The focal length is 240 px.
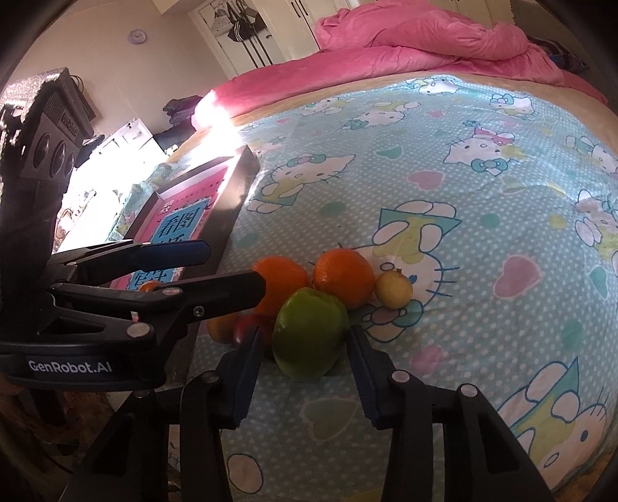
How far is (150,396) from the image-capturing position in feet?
0.201

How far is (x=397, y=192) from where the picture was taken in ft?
0.604

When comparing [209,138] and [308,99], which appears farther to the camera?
[209,138]

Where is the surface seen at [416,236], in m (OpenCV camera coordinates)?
(0.077, -0.023, 0.153)

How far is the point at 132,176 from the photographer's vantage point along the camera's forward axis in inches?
43.65

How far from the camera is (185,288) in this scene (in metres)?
0.085

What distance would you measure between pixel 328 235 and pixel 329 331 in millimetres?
95

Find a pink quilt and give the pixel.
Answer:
(425,34)

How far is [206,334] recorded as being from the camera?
176 millimetres

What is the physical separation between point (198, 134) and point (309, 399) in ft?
3.219

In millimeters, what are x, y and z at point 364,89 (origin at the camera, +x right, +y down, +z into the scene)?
(125, -390, 390)

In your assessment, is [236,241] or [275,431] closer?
[275,431]

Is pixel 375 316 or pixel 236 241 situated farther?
pixel 236 241

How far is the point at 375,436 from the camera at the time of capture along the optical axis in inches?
3.60

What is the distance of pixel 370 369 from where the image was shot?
3.22 inches

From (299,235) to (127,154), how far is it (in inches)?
62.49

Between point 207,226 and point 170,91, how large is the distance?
2.562 metres

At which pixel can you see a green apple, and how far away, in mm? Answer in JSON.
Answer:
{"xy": [309, 334], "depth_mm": 107}

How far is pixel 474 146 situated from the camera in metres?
0.180
